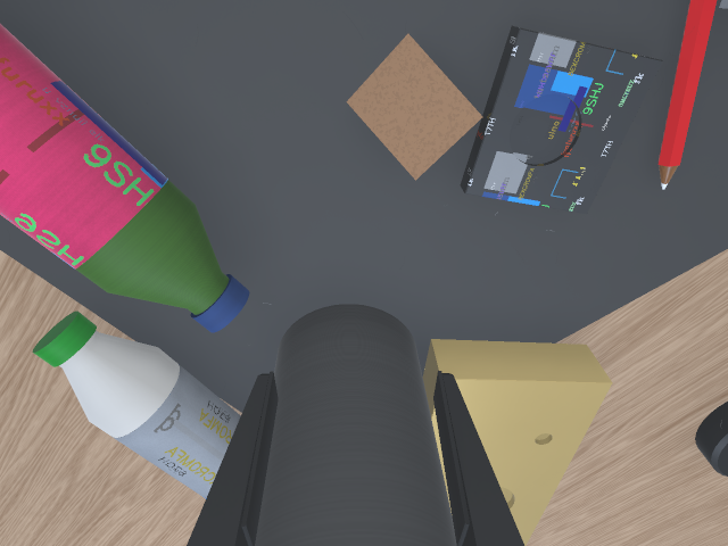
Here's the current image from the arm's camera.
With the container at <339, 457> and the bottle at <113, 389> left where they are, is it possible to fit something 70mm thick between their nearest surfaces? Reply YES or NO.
NO
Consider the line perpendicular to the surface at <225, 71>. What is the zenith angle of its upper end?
around 0 deg
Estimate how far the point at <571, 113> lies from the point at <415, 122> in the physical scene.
around 77mm
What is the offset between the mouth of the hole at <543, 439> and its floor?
around 4mm
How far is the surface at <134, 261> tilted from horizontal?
around 17 deg
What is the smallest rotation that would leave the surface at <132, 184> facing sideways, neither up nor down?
around 25 deg
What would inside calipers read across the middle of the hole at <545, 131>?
around 35mm
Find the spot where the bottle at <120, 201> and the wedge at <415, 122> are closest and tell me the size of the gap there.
around 90mm
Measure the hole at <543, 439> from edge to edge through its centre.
around 12mm
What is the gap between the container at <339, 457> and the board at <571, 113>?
around 93mm
